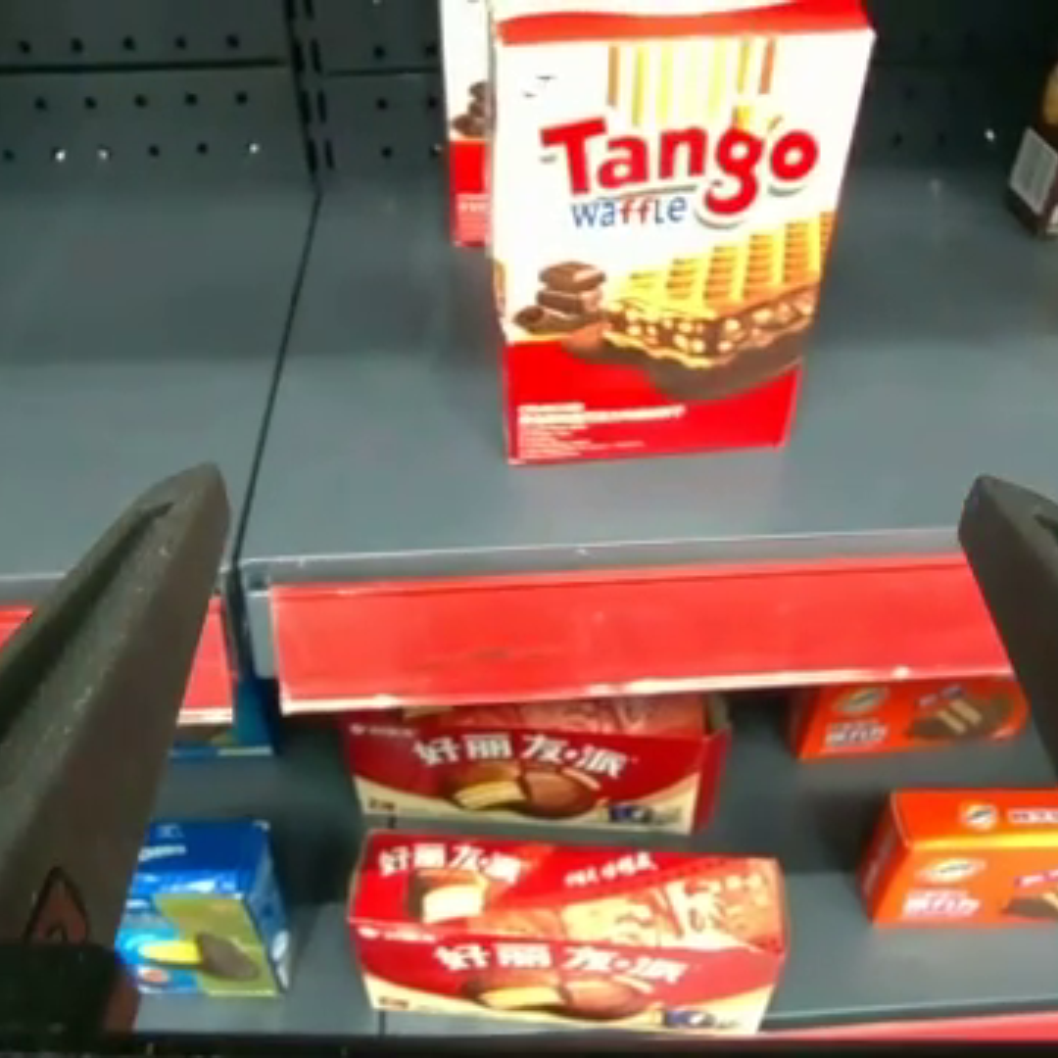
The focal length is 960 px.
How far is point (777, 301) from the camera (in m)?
0.291
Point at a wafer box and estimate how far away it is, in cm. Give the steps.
Location: (671, 218)
Endpoints: (489, 232), (833, 232)
Apparent span = 833 - 489 = 344 px
Real span ~ 10.0 cm
Distance from the camera = focal length * real span / apparent span = 960 * 10.0 / 344 = 27.9 cm
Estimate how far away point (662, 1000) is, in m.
0.518
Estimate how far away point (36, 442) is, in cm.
33.3
